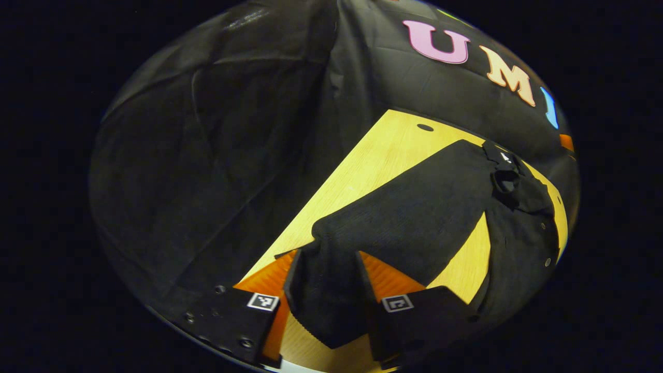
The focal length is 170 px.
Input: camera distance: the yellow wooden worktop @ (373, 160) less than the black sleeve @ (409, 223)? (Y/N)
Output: N.
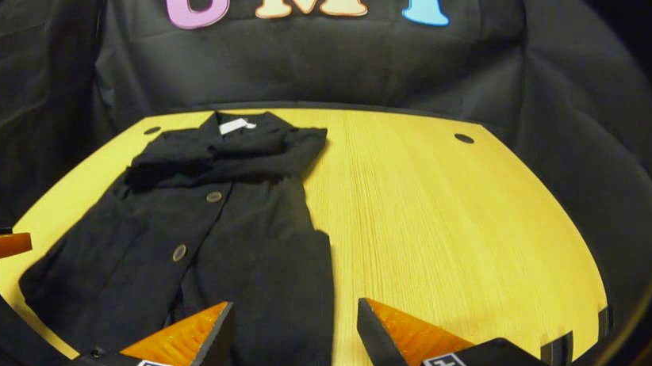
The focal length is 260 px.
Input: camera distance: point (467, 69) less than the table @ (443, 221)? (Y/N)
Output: N.
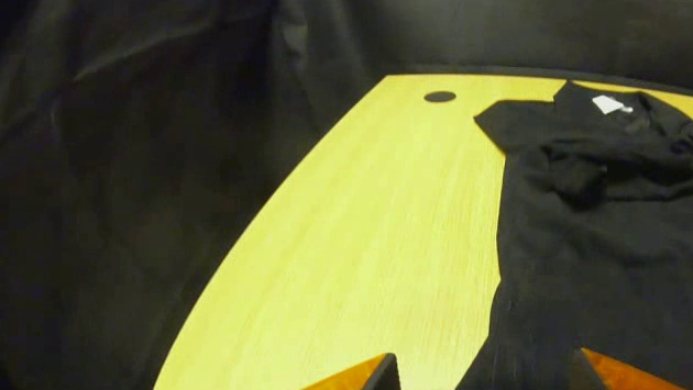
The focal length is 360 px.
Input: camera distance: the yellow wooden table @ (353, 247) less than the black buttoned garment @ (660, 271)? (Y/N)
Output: N.
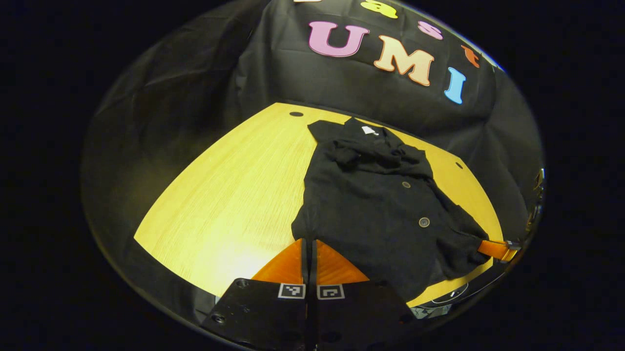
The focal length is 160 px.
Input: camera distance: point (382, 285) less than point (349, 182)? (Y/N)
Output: Y.
